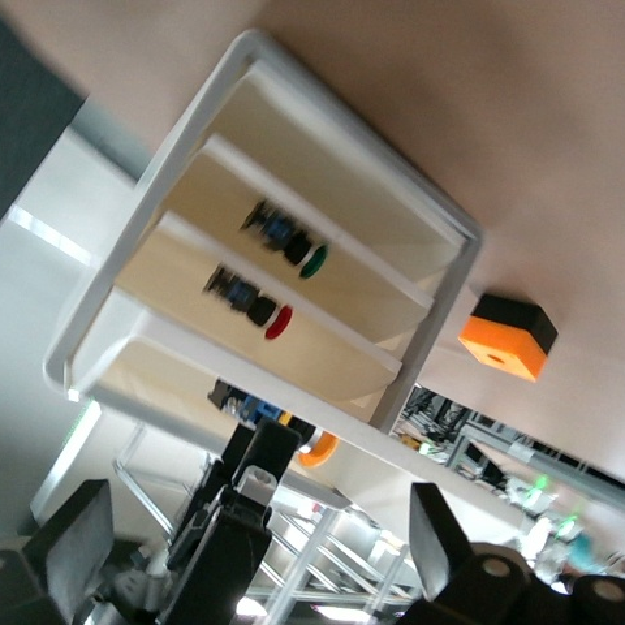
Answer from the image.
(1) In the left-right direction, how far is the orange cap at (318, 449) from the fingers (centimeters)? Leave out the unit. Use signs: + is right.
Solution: 2.6
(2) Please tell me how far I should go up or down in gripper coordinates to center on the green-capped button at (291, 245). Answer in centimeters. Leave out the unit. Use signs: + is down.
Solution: -10.2
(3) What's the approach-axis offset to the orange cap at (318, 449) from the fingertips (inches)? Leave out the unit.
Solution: 5.7
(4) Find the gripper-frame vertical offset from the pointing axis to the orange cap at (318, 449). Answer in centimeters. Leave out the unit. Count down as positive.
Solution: 3.2
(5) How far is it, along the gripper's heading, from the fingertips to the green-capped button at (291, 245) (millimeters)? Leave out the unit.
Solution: 306
